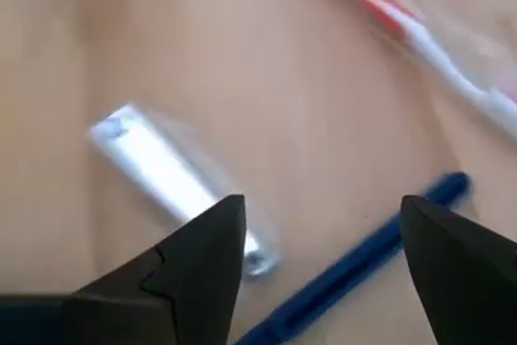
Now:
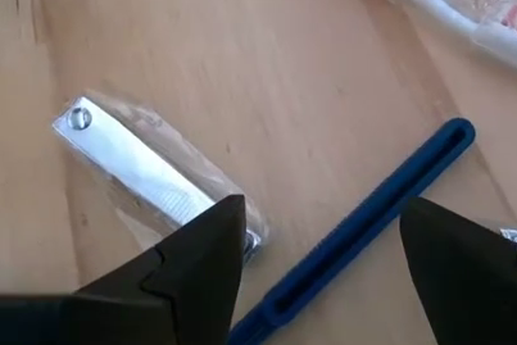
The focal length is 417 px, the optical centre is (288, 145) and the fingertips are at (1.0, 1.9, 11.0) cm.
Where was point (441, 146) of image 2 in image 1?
[444, 195]
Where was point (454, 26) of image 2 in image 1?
[464, 91]
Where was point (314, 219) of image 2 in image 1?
[326, 245]
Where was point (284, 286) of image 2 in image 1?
[293, 303]
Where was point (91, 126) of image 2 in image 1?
[128, 135]
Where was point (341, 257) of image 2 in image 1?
[351, 279]
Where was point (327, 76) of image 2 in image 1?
[346, 118]
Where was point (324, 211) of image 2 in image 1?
[335, 239]
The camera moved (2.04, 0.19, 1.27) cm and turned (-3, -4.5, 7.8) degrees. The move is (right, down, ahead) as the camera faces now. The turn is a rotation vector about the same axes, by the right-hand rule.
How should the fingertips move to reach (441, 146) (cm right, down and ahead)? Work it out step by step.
Match in image 1: (444, 195)
Lens distortion: small
With the camera's turn undone = (444, 195) rotated by (3, 4.5, -7.8) degrees = (486, 150)
Disparity in x = 486 - 441 = 45 px
Pixels from centre = 486 - 288 = 198 px
Depth = (focal length * move right - pixels from centre * move ahead) / disparity = (417 * 2.04 - 198 * 1.27) / 45 = (850.68 - 251.46) / 45 = 599.22 / 45 = 13.3 cm
Right of the camera = (x - centre x) * depth / focal length = (441 - 288) * 13.3 / 417 = 4.9 cm
Down from the camera = (y - centre y) * depth / focal length = (146 - 145) * 13.3 / 417 = 0.0 cm
From the fingertips = (right, down, depth) - fingertips = (4.9, 0.0, 13.3) - (1.0, 1.9, 11.0) = (3.9, -1.9, 2.3) cm
Would the fingertips close on that exact spot? no
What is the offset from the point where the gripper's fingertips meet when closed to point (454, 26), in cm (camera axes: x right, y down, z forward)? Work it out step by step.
Match in image 1: (464, 91)
Lens distortion: small
With the camera's turn undone = (464, 91) rotated by (3, 4.5, -7.8) degrees = (495, 39)
Disparity in x = 495 - 454 = 41 px
Pixels from centre = 495 - 288 = 207 px
Depth = (focal length * move right - pixels from centre * move ahead) / disparity = (417 * 2.04 - 207 * 1.27) / 41 = (850.68 - 262.89) / 41 = 587.79 / 41 = 14.3 cm
Right of the camera = (x - centre x) * depth / focal length = (454 - 288) * 14.3 / 417 = 5.7 cm
Down from the camera = (y - centre y) * depth / focal length = (26 - 145) * 14.3 / 417 = -4.1 cm
From the fingertips = (right, down, depth) - fingertips = (5.7, -4.1, 14.3) - (1.0, 1.9, 11.0) = (4.7, -6.0, 3.3) cm
Would the fingertips close on that exact spot? no
